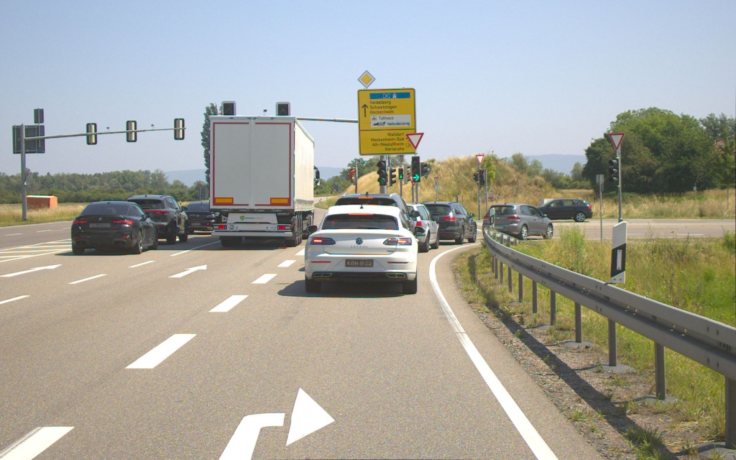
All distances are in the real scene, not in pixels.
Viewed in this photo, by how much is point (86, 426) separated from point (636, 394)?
4355mm

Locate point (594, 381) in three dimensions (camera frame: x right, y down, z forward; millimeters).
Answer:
(1988, 1347, 11390)

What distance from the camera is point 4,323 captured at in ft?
52.7

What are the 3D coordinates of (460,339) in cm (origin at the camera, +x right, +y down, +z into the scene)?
(105, 124, 1438)

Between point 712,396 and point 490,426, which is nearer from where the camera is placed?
point 490,426

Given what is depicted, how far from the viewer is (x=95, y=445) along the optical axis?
8.14 metres

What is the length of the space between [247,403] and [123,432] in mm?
1327

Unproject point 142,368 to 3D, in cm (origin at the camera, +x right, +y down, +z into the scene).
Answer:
(-199, 127, 1174)

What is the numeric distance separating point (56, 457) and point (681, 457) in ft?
12.5

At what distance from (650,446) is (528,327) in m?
7.89

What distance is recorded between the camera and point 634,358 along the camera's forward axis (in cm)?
1284

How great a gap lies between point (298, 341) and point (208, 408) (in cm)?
464

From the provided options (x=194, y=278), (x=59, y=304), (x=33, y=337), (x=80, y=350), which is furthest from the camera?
(x=194, y=278)

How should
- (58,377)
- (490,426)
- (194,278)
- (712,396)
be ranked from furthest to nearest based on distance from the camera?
1. (194,278)
2. (58,377)
3. (712,396)
4. (490,426)

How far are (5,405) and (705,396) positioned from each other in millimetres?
5209

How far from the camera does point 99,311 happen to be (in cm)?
1765

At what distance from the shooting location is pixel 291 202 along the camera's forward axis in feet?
129

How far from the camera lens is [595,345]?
1374cm

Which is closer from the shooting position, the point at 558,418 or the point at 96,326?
the point at 558,418

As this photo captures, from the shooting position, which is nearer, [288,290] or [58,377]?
[58,377]

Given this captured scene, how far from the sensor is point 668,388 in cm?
1055

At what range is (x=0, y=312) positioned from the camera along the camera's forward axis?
57.8 ft

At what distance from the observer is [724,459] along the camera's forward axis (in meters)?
7.71
